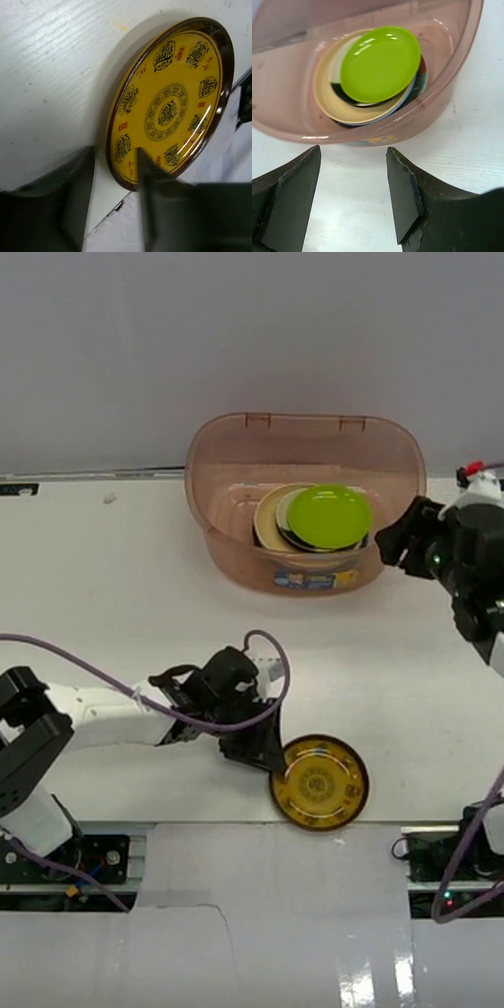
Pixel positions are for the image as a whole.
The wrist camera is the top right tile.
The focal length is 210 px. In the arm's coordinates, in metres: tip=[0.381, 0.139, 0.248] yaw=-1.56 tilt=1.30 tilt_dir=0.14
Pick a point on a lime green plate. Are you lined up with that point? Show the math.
Lime green plate: at (380, 63)
Where the gripper would land if lowered straight down: (418, 186)
Offset right in the picture ≈ -0.031 m
Offset up in the picture ≈ 0.203 m
Picture right, in the arm's axes = (cos(yaw), sin(yaw)) = (cos(-1.56), sin(-1.56)) = (0.011, -1.000)
Picture up, in the arm's axes = (-sin(yaw), cos(yaw)) = (1.000, 0.011)
Move = offset right · picture right + offset up · picture up = -0.031 · (0.011, -1.000) + 0.203 · (1.000, 0.011) = (0.203, 0.033) m
New position = tip + move = (0.381, 0.139) + (0.203, 0.033) = (0.584, 0.172) m
Distance to move = √(0.203² + 0.033²) = 0.206 m
Lined up (within 0.02 m)? 0.206 ≥ 0.02, so no
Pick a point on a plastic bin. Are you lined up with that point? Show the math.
Plastic bin: at (272, 105)
Where the gripper would land if lowered straight down: (418, 186)
Offset right in the picture ≈ -0.237 m
Offset up in the picture ≈ 0.149 m
Picture right, in the arm's axes = (cos(yaw), sin(yaw)) = (cos(-1.56), sin(-1.56)) = (0.011, -1.000)
Picture up, in the arm's axes = (-sin(yaw), cos(yaw)) = (1.000, 0.011)
Move = offset right · picture right + offset up · picture up = -0.237 · (0.011, -1.000) + 0.149 · (1.000, 0.011) = (0.146, 0.239) m
New position = tip + move = (0.381, 0.139) + (0.146, 0.239) = (0.527, 0.378) m
Distance to move = √(0.146² + 0.239²) = 0.280 m
Lined up (within 0.02 m)? 0.280 ≥ 0.02, so no
